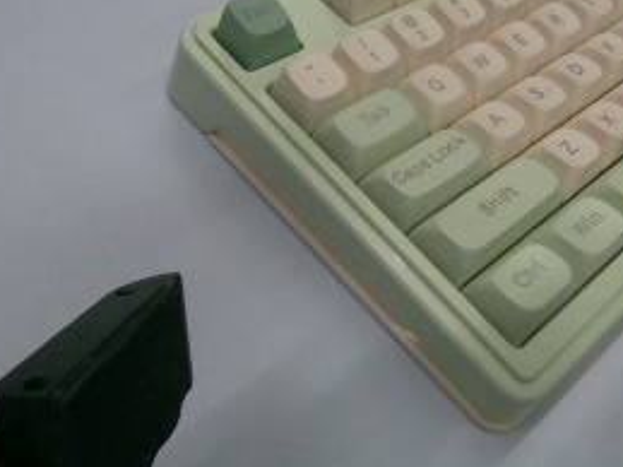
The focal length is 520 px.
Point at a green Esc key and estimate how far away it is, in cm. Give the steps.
Location: (256, 34)
Edges: (224, 45), (284, 15)
Size in pixels = sqrt((284 - 224)**2 + (45 - 15)**2) = 67 px
Actual size ~ 1.9 cm
Distance = focal length * actual size / size in pixels = 520 * 1.9 / 67 = 14.7 cm
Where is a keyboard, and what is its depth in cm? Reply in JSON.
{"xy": [501, 133], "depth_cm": 14.1}
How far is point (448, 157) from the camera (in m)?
0.134
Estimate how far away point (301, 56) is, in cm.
15.2
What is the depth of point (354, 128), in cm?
13.4
